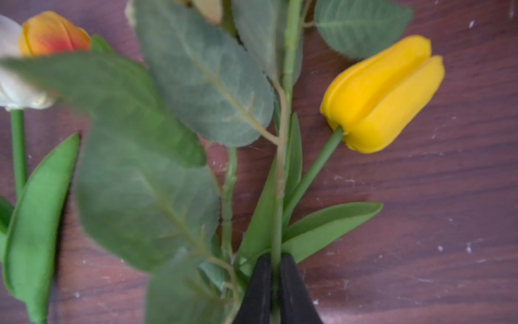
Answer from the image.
[request] Give an estimate of the overall length of the yellow tulip at [380, 92].
1: 7 cm 2: 3 cm 3: 5 cm
[reply] 3: 5 cm
[request] How wide is the yellow tulip at [380, 92], so I know how far to open the claw? Report lengths in centimeters. No need to be exact.
[reply] 3 cm.
[request] Need depth of the orange tulip at [51, 35] from the camera.
1: 10 cm 2: 21 cm
[reply] 1: 10 cm
[request] What's the depth of the yellow tulip at [380, 92] in this frame?
1: 4 cm 2: 15 cm 3: 31 cm 4: 7 cm
[reply] 4: 7 cm
